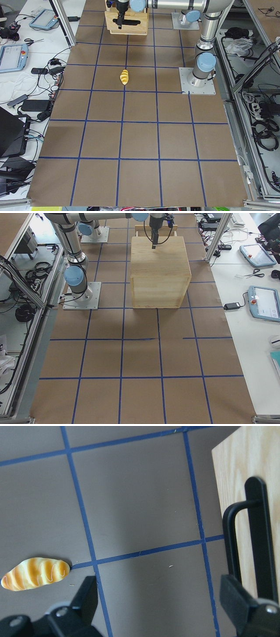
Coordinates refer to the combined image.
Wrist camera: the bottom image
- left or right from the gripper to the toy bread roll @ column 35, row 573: left
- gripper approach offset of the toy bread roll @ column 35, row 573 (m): 0.218
